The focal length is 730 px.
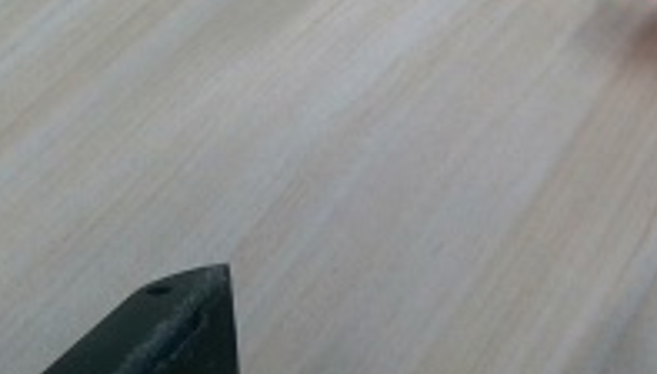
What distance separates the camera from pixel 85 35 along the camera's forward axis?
0.515ft

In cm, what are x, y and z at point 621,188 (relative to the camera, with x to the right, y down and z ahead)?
(5.9, 0.0, 14.0)

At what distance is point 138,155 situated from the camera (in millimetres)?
144

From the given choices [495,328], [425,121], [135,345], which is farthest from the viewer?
[425,121]

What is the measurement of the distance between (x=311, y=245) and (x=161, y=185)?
30 millimetres

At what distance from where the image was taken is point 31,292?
131mm

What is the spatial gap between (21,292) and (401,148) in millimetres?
72

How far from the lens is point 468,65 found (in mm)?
155

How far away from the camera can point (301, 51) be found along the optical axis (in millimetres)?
156

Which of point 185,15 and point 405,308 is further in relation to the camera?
point 185,15

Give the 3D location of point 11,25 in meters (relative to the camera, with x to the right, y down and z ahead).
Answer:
(-0.061, -0.031, 0.158)

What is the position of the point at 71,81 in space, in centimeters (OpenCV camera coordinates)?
(-4.8, -2.0, 15.2)

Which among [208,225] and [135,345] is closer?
[135,345]

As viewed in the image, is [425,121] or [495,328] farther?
[425,121]

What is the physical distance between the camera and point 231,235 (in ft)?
0.45

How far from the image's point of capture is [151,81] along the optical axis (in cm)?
15.2

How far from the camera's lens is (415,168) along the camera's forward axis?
0.468ft

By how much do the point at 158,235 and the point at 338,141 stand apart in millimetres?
38

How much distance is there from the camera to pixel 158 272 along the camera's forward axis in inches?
5.21

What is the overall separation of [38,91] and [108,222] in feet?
0.10

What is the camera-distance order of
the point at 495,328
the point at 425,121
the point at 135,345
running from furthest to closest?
the point at 425,121, the point at 495,328, the point at 135,345

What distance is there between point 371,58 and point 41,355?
0.274 ft

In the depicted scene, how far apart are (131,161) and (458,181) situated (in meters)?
0.06
